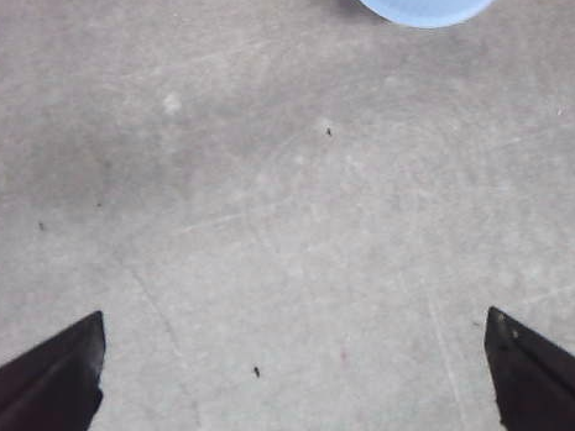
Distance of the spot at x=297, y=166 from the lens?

That's 28.5 centimetres.

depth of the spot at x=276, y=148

28.4 centimetres or so.

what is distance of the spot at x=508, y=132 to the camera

29.3 centimetres from the camera.

